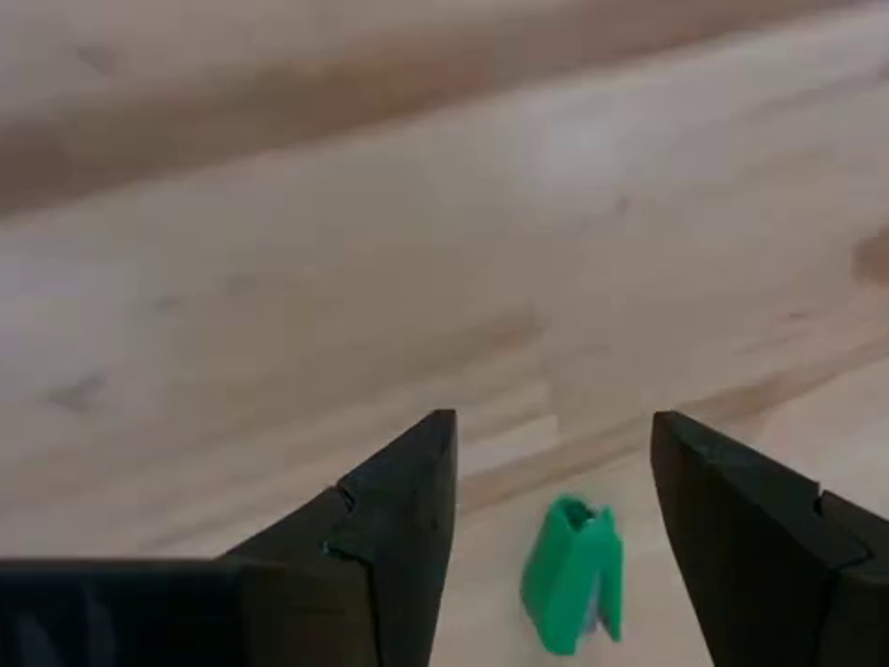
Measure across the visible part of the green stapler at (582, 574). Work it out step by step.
Actual size ≈ 2.9 cm
Edge pixels: (523, 574), (625, 574)
Size in the image = 625 − 523 = 102 px
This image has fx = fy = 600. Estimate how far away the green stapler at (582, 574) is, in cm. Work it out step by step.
Distance from the camera = focal length × actual size ÷ size in the image = 600 × 2.9 ÷ 102 = 17.1 cm
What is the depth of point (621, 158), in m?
0.143
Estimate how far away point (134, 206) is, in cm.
12.3
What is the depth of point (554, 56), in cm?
13.2
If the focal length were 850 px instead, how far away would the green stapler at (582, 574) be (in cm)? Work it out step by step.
Distance from the camera = focal length × actual size ÷ size in the image = 850 × 2.9 ÷ 102 = 24.2 cm
